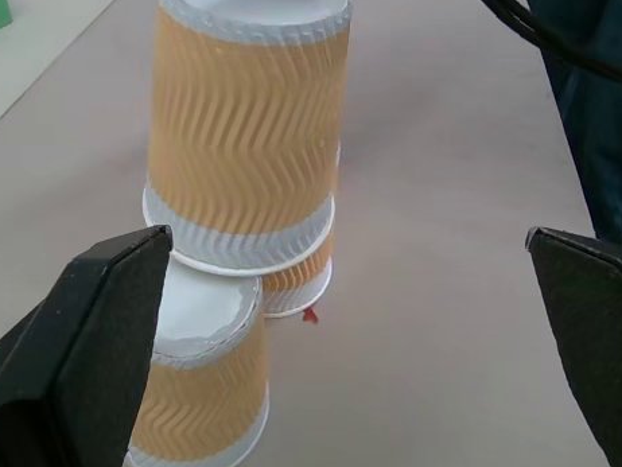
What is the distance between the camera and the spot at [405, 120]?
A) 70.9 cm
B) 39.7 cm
B
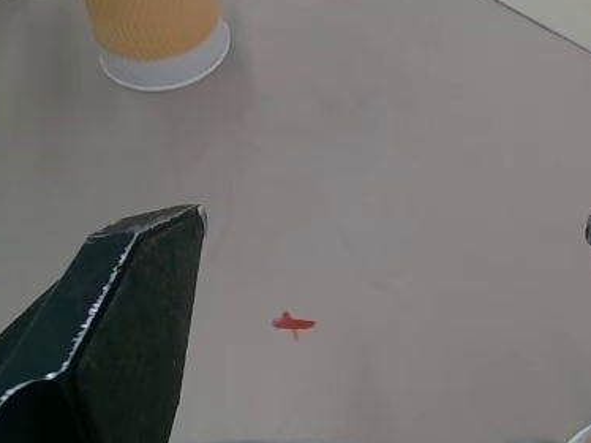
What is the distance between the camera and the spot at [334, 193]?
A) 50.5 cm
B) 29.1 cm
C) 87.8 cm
B
